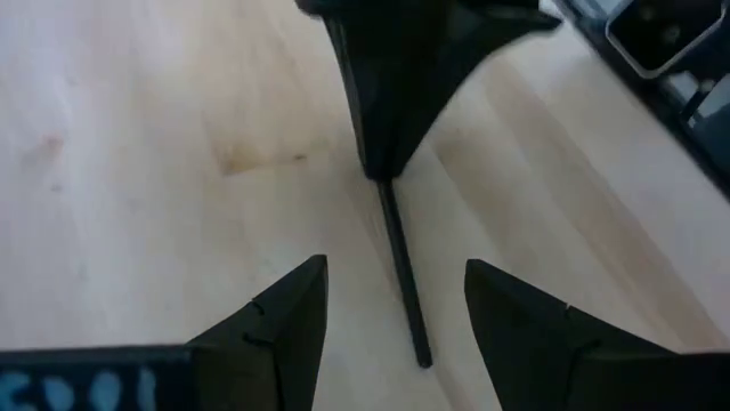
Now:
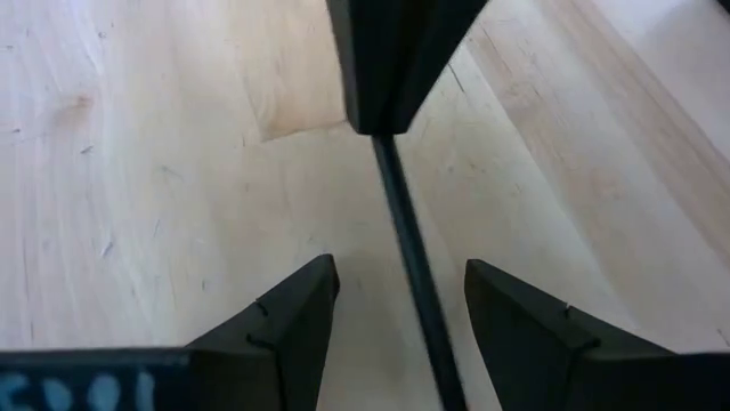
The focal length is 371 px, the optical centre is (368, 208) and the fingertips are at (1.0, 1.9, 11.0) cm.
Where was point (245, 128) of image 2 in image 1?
[206, 166]
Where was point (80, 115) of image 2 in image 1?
[50, 157]
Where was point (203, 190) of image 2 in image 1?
[168, 218]
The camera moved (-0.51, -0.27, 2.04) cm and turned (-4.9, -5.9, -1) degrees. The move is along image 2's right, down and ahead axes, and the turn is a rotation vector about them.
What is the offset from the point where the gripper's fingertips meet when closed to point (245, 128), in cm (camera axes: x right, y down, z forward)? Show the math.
Match in image 1: (206, 166)
Lens distortion: small
Corrected for the turn = (206, 166) rotated by (4.9, 5.9, 1) degrees = (249, 133)
Disparity in y = 133 - 128 = 5 px, too small to triangulate
Estimated depth: about 12.5 cm
Right of the camera = (x - centre x) * depth / focal length = (245 - 368) * 12.5 / 371 = -4.1 cm
Down from the camera = (y - centre y) * depth / focal length = (128 - 208) * 12.5 / 371 = -2.7 cm
Offset = (right, down, depth) - fingertips = (-4.1, -2.7, 12.5) - (1.0, 1.9, 11.0) = (-5.1, -4.6, 1.5) cm
Is that point where the fingertips would close? no
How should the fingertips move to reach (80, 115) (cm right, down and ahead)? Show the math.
Match in image 1: (50, 157)
Lens distortion: small
Corrected for the turn = (50, 157) rotated by (4.9, 5.9, 1) degrees = (108, 125)
Disparity in x = 108 - 80 = 28 px
Pixels from centre = 108 - 368 = -260 px
Depth = (focal length * move right - pixels from centre * move ahead) / disparity = (371 * (-0.51) - (-260) * 2.04) / 28 = (-189.21 - (-530.4)) / 28 = 341.19 / 28 = 12.2 cm
Right of the camera = (x - centre x) * depth / focal length = (80 - 368) * 12.2 / 371 = -9.5 cm
Down from the camera = (y - centre y) * depth / focal length = (115 - 208) * 12.2 / 371 = -3.1 cm
Offset = (right, down, depth) - fingertips = (-9.5, -3.1, 12.2) - (1.0, 1.9, 11.0) = (-10.5, -5.0, 1.2) cm
Is that point where the fingertips would close? no
